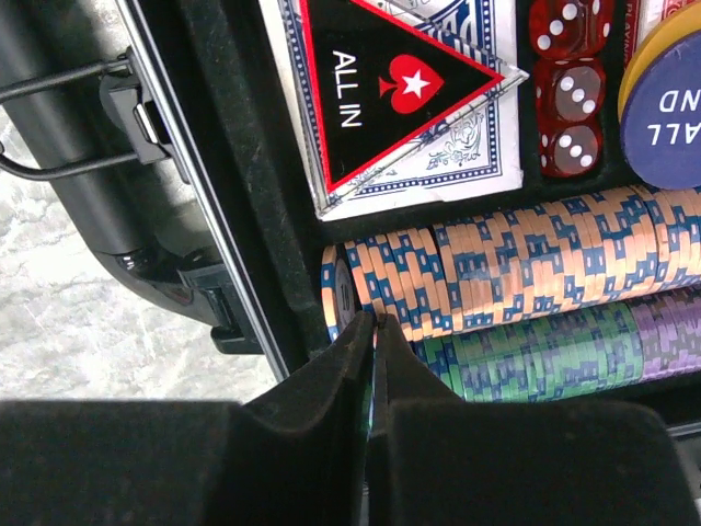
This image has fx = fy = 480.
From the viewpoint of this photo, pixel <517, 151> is 6 inches away.
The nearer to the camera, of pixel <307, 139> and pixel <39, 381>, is pixel <307, 139>.
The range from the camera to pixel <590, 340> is 7 inches.
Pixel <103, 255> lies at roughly 7 inches from the camera.
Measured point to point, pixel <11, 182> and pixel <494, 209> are 7 inches apart.
